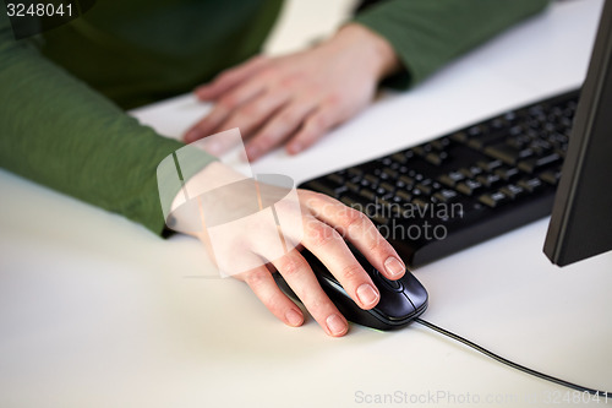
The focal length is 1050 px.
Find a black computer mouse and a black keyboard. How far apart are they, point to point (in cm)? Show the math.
Black computer mouse: pixel (388, 305), depth ≈ 73.6 cm
Black keyboard: pixel (462, 181), depth ≈ 84.9 cm
Offset in the image plane ≈ 11.2 cm
Depth offset = 84.9 − 73.6 = 11.3 cm
Distance = √(offset in the image plane² + depth offset²) = √(11.2² + 11.3²) = 15.9 cm
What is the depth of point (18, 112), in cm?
90.2
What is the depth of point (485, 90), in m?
1.081
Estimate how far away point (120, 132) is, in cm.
87.8
